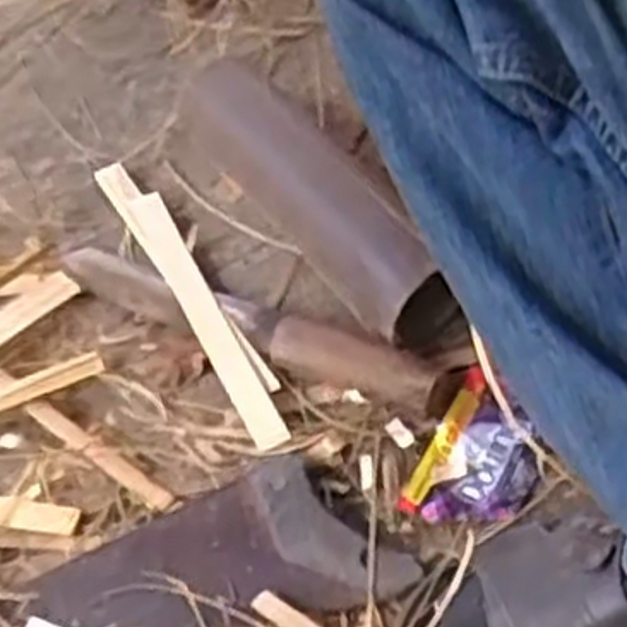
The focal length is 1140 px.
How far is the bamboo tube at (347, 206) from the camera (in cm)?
78.8
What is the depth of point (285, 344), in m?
0.749
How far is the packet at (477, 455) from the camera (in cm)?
74.2
